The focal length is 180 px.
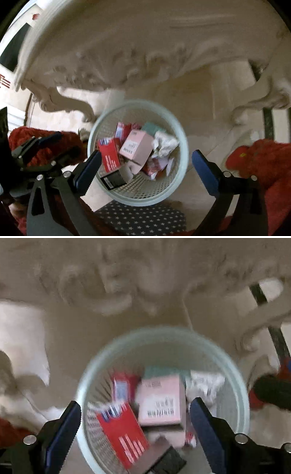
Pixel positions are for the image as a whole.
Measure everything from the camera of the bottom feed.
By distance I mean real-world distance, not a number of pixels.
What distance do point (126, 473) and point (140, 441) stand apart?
2.05 inches

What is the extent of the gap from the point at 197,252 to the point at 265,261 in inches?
4.78

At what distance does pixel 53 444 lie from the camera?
0.068m

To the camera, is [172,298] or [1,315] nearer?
[172,298]

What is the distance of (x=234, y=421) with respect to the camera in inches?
10.22

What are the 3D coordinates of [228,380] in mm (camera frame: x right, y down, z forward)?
(133, 39, 273)

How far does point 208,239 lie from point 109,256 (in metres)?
0.088

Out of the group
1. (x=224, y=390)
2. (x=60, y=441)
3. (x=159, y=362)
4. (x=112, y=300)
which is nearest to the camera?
(x=60, y=441)

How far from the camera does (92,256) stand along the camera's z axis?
13.4 cm

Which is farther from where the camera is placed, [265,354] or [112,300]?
[265,354]

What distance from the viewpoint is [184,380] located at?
0.969 ft

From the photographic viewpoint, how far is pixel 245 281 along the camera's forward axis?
0.218m

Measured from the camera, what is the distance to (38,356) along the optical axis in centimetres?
45.6

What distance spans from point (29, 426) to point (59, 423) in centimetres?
41.7

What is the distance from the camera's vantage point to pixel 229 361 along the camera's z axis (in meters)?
0.270

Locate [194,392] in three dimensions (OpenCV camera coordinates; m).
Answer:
(0.076, 0.055, 0.275)

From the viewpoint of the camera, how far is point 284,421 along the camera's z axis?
19.32 inches

